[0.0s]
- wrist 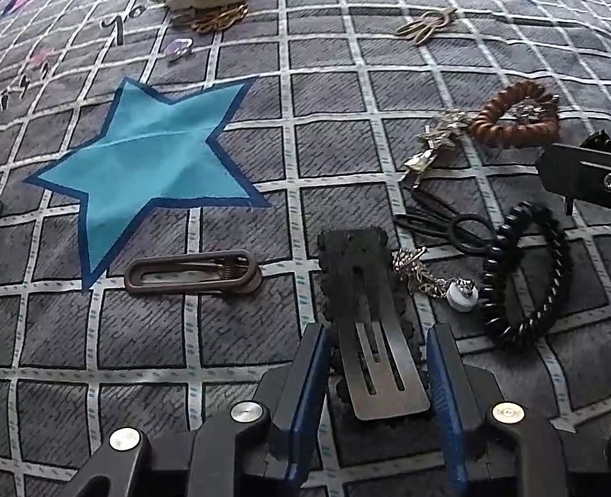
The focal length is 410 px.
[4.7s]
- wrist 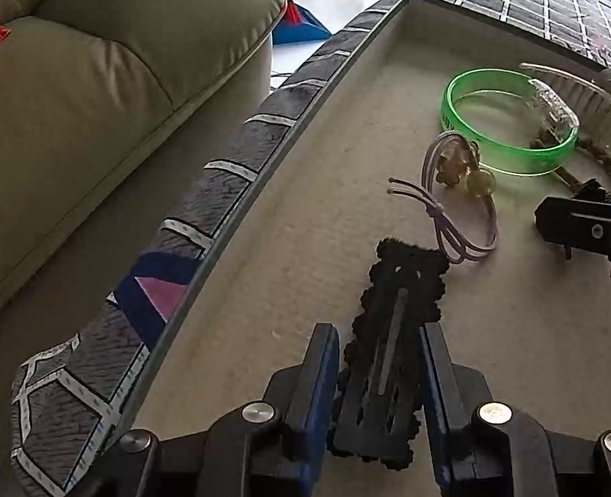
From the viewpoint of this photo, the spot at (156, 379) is 10.6 centimeters away.
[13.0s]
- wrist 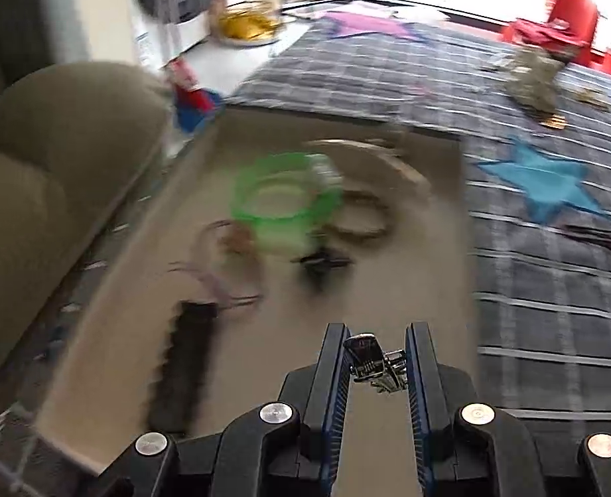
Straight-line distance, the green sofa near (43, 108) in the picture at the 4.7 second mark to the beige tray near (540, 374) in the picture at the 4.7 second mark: 46.5 centimeters.
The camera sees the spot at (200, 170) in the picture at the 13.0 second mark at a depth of 31.4 centimeters.
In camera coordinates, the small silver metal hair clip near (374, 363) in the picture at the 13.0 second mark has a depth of 12.5 centimeters.
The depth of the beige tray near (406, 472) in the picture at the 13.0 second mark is 17.5 centimeters.
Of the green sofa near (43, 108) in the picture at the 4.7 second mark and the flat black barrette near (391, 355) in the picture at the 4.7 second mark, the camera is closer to the flat black barrette.
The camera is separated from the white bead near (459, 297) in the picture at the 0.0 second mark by 14.4 centimeters.
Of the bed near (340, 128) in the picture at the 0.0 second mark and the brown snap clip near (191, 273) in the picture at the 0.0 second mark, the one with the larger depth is the bed.
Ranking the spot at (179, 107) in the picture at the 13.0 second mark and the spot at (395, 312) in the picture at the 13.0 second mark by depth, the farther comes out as the spot at (179, 107) in the picture at the 13.0 second mark.
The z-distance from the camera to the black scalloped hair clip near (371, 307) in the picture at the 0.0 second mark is 14.2 centimeters.
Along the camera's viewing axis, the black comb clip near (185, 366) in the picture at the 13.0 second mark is 21.0 centimeters out.
